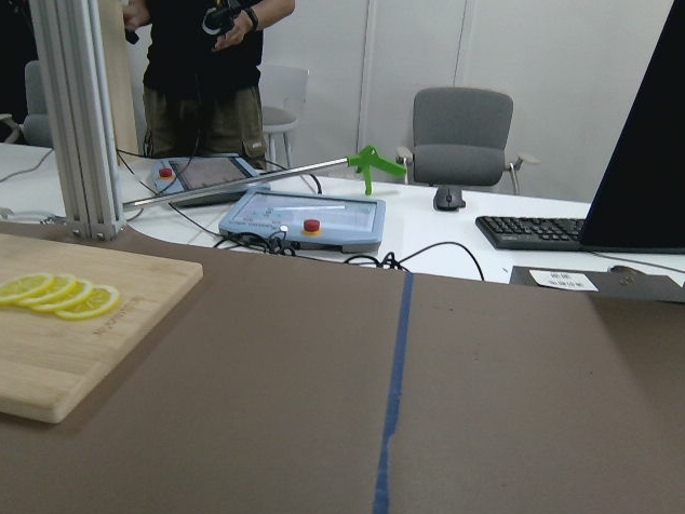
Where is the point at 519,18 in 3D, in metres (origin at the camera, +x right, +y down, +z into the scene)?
(0.767, -1.036, 2.164)

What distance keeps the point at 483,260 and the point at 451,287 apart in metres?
0.334

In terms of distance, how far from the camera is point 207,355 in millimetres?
444

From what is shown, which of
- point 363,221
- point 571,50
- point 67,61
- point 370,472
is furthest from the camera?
point 571,50

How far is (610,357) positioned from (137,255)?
509 millimetres

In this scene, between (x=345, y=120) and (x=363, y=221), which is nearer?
(x=363, y=221)

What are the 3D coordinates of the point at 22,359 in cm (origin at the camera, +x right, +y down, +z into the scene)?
(-25.5, 8.1, 39.7)

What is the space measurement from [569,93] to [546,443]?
2262 mm

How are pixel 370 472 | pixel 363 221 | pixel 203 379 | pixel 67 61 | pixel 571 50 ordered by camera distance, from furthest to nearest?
1. pixel 571 50
2. pixel 363 221
3. pixel 67 61
4. pixel 203 379
5. pixel 370 472

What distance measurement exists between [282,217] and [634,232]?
1.908ft

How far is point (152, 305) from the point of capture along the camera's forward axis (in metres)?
0.481

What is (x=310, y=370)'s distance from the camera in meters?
0.434

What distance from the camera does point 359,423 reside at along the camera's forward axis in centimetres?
38.3

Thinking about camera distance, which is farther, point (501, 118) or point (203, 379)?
point (501, 118)

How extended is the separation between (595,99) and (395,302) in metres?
2.167

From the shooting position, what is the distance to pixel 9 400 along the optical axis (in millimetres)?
361

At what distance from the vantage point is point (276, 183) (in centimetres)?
117.5

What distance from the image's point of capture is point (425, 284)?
1.924ft

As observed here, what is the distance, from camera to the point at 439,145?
2231 mm

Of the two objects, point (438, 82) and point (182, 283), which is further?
point (438, 82)

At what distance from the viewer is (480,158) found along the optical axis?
2.201 metres

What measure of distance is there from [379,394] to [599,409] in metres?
0.182

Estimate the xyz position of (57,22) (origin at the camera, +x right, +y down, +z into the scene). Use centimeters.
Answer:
(-30.0, -24.8, 52.4)
